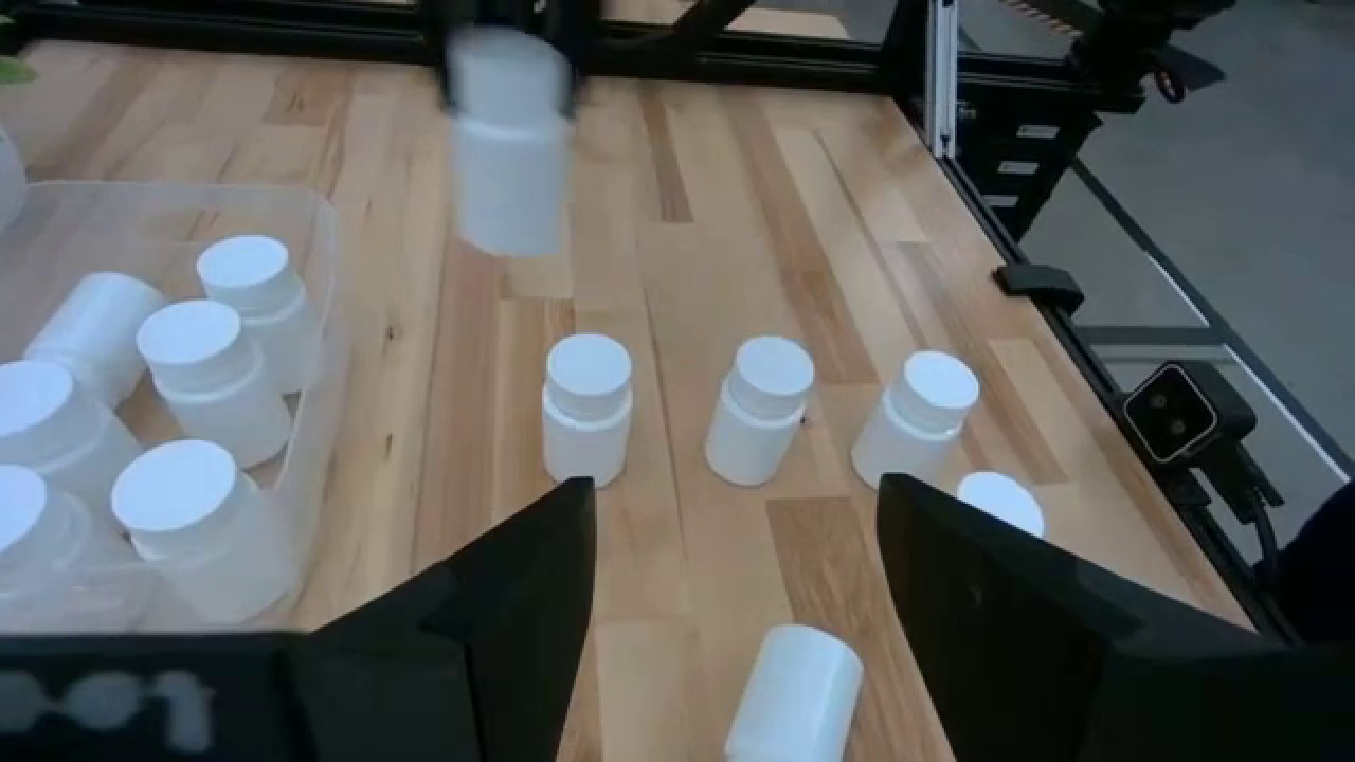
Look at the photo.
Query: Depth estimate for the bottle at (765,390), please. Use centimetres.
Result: about 29.6 centimetres
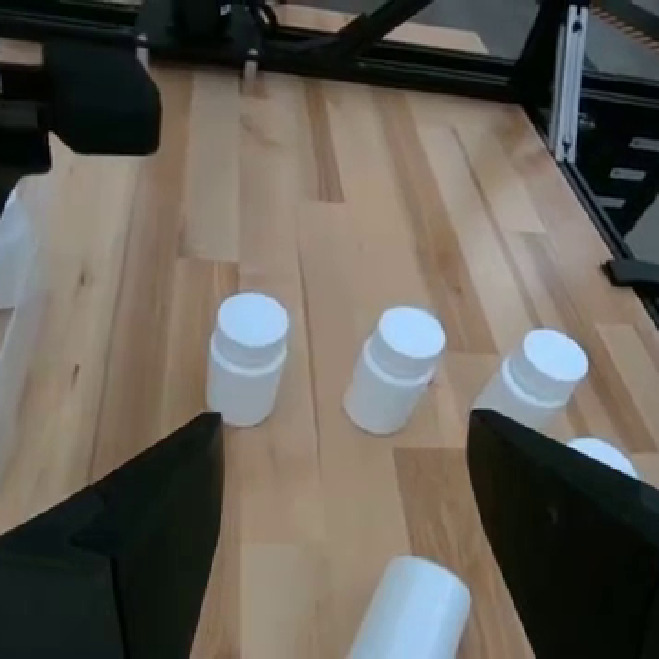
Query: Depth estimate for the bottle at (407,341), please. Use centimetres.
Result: about 30.1 centimetres
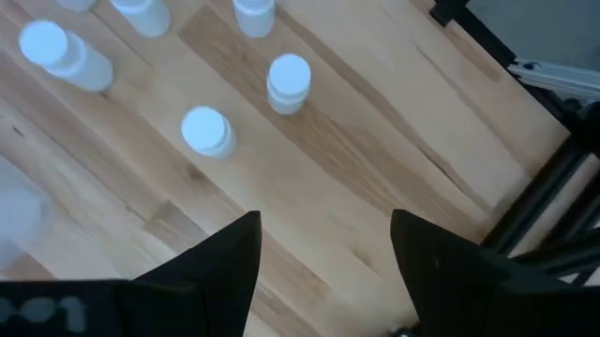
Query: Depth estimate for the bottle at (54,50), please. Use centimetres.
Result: about 24.3 centimetres
